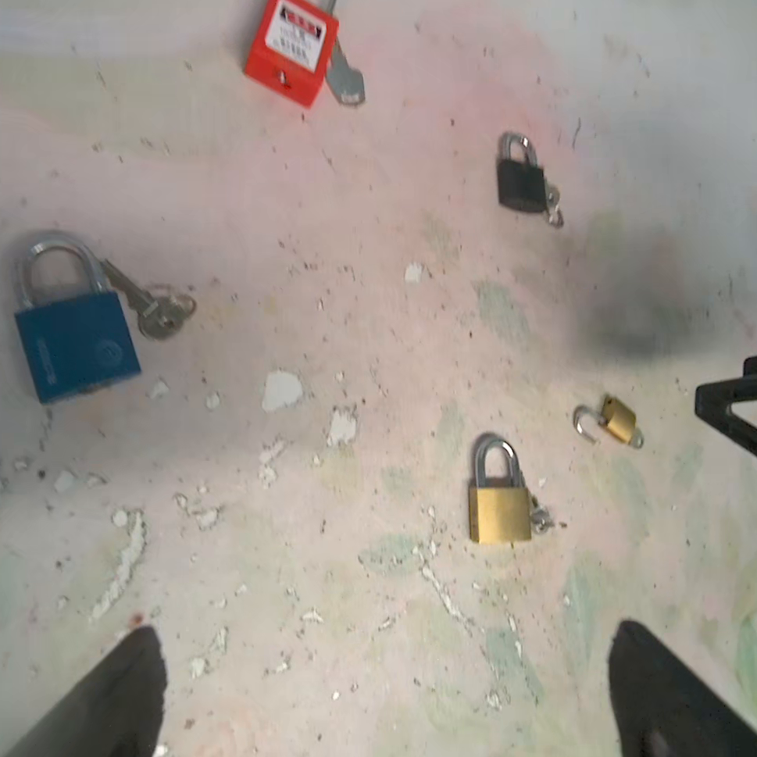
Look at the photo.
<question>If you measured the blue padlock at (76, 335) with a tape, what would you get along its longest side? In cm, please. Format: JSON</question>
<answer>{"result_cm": 6.9}</answer>
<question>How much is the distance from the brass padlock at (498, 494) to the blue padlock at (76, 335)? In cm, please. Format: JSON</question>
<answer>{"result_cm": 21.5}</answer>
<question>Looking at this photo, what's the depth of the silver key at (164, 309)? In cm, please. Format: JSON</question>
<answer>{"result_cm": 24.0}</answer>
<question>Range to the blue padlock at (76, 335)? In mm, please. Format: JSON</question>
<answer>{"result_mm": 210}</answer>
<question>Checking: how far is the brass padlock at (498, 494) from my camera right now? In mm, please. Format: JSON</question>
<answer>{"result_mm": 284}</answer>
